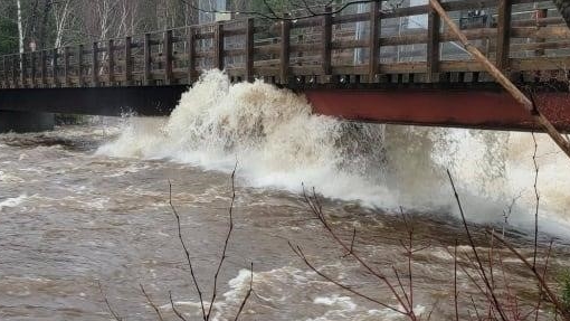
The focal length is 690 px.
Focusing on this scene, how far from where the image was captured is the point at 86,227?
9.72 meters

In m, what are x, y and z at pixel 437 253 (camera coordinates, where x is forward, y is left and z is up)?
(8.53, -1.89, -1.15)

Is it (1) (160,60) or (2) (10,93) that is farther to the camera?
(2) (10,93)

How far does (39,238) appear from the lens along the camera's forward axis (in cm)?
893

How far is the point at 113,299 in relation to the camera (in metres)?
6.53

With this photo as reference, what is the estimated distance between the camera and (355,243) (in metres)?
8.92

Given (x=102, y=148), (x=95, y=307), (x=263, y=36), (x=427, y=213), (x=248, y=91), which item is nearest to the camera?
(x=95, y=307)

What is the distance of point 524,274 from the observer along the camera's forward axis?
7.45 metres

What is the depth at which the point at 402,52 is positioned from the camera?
1255 cm

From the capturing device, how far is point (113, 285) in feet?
22.9

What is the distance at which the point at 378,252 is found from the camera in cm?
853

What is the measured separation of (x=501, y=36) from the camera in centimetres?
991

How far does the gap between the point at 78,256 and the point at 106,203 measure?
3811 millimetres

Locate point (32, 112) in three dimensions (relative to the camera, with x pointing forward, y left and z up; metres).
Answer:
(31.62, 11.62, 2.21)

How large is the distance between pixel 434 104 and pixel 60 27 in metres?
29.6

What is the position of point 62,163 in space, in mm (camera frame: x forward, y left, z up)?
(18060, 5879, -89)

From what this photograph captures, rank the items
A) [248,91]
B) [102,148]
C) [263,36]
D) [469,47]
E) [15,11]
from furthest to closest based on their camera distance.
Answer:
[15,11] → [102,148] → [263,36] → [248,91] → [469,47]

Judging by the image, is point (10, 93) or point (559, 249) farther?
point (10, 93)

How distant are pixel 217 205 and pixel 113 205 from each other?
5.75 feet

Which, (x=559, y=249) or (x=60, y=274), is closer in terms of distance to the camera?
(x=60, y=274)

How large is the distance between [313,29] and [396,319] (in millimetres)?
11117

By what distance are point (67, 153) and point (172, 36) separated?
223 inches

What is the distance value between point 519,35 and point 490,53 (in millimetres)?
555
